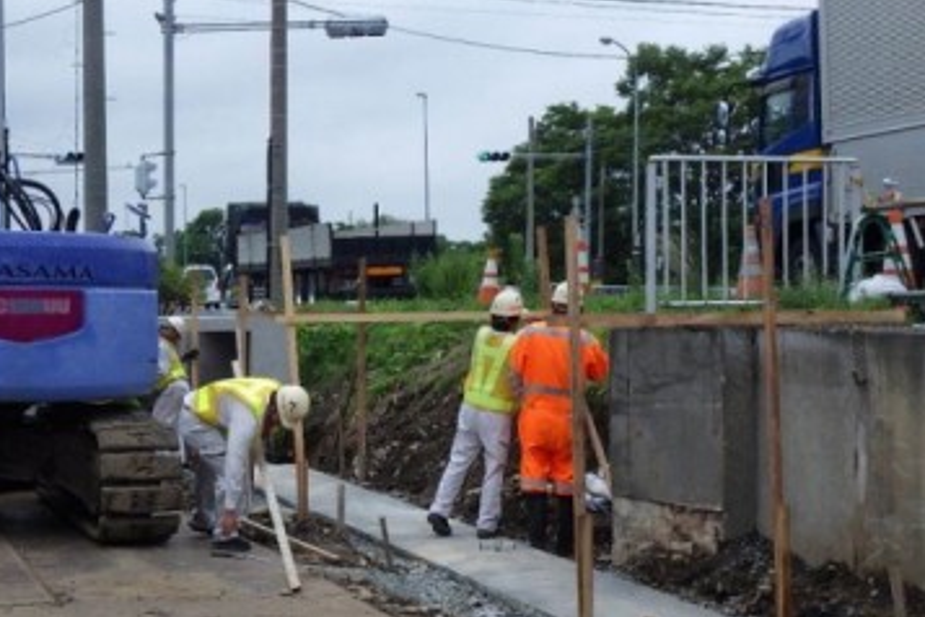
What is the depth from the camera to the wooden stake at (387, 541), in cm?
1125.0
